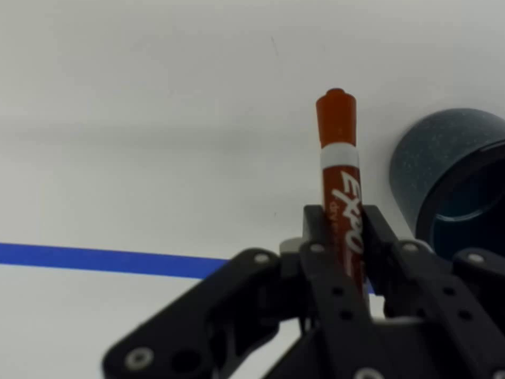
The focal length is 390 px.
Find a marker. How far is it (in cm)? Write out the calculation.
Location: (335, 106)
Edge pixels: (322, 195), (360, 192)
Size in pixels = √((360 - 322)² + (195 - 192)²) = 38 px
True size ≈ 1.6 cm
Depth = focal length × true size / size in pixels = 390 × 1.6 / 38 = 16.4 cm
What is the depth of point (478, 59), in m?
0.271
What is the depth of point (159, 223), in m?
0.338
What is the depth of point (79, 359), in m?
0.407
